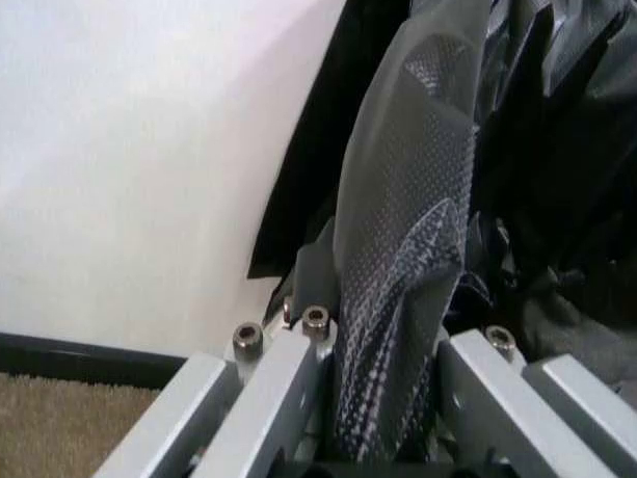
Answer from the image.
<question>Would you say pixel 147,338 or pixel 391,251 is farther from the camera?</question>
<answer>pixel 147,338</answer>
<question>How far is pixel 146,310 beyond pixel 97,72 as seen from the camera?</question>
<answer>0.134 m</answer>
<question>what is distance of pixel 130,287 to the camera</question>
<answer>0.344 m</answer>
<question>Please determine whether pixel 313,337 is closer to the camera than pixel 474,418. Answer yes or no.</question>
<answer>no</answer>
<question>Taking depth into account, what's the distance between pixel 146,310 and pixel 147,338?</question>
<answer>0.041 m</answer>
